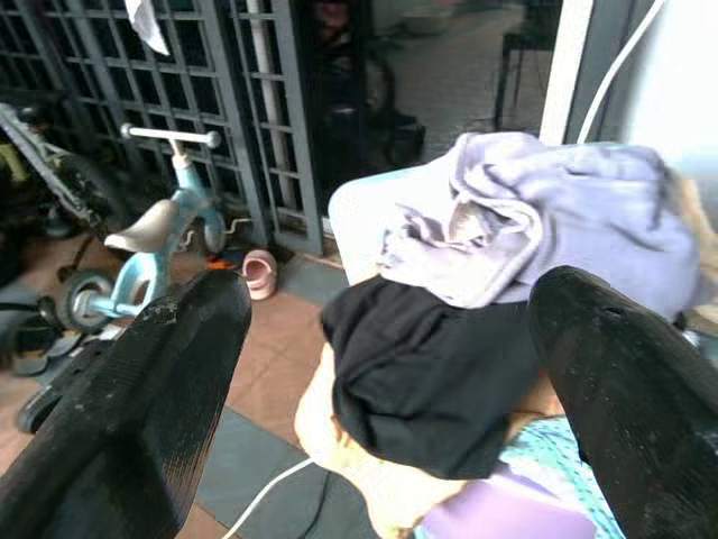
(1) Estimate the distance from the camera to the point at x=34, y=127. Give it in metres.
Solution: Approximately 1.126 metres.
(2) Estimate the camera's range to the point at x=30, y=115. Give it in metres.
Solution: Approximately 1.077 metres.
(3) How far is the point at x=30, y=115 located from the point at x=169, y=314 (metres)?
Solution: Approximately 1.319 metres.
